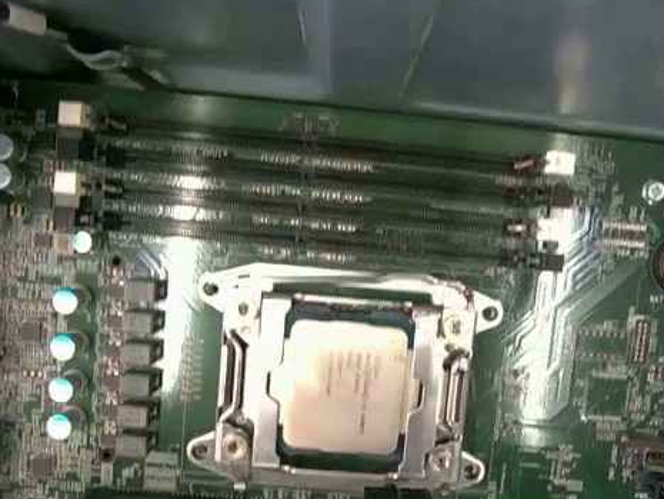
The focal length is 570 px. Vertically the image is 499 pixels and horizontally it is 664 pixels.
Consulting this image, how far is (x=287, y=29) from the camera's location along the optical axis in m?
0.140

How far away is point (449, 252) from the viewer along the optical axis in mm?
191

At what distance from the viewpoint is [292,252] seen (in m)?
0.192

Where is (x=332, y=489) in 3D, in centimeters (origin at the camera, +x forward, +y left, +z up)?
(19.2, 0.0, -8.4)

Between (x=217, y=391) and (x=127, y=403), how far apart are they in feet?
0.097

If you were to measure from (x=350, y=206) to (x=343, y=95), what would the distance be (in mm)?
35

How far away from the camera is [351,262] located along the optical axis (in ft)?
0.627

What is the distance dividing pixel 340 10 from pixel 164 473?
0.159 m

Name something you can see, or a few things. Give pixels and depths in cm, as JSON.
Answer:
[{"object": "motherboard", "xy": [593, 332], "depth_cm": 19.2}, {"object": "socket", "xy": [232, 375], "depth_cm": 18.8}]

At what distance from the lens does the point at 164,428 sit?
0.194 meters

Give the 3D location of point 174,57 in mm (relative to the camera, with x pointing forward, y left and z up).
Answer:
(177, 47, 57)

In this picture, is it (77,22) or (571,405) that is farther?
(571,405)

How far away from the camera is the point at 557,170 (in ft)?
0.572

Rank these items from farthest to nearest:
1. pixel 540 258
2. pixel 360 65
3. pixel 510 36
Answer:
pixel 540 258 > pixel 360 65 > pixel 510 36

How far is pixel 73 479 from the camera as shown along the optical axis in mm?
195

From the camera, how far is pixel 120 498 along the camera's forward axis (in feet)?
0.628

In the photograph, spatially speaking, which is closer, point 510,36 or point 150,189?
point 510,36

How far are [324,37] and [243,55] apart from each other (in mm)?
38
